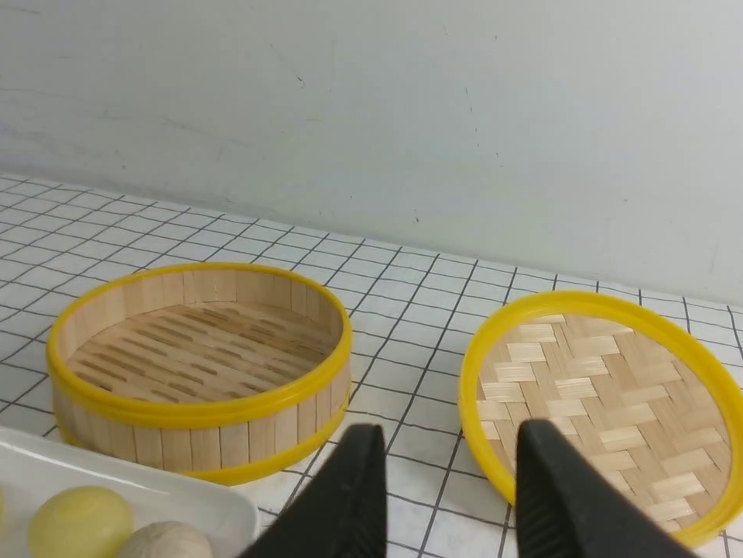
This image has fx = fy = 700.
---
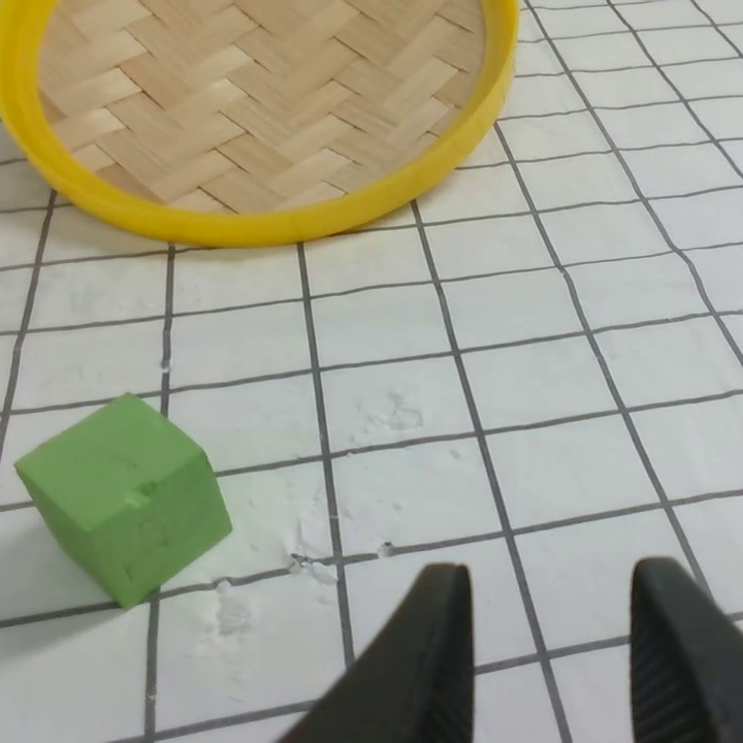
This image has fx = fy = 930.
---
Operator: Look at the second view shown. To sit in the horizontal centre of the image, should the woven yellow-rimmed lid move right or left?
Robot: Right.
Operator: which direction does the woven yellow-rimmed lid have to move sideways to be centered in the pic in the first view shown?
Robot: Left.
